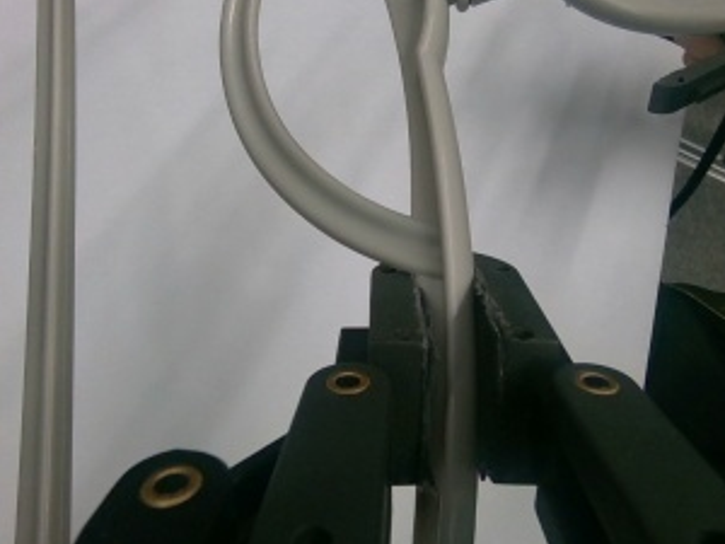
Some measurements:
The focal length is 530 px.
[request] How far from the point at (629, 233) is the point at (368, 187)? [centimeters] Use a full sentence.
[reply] Measured in 3D, the distance from the point at (368, 187) to the point at (629, 233) is 18.1 cm.
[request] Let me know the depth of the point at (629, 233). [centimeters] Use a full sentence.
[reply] The point at (629, 233) sits 34.7 cm from the camera.
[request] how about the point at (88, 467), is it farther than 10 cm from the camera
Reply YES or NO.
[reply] YES.
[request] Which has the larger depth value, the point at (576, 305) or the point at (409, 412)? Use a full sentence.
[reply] Comparing the point at (576, 305) with the point at (409, 412), the object at greater depth is the point at (576, 305).
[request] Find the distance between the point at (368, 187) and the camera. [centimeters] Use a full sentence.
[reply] The depth of the point at (368, 187) is 33.4 cm.
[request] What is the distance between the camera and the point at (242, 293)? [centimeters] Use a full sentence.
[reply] The point at (242, 293) sits 29.3 cm from the camera.
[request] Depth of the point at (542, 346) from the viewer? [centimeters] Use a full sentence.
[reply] The camera sees the point at (542, 346) at a depth of 7.2 cm.
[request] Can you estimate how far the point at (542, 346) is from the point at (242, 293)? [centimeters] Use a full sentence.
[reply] Taking depth into account, the point at (242, 293) and the point at (542, 346) are 23.9 cm apart.
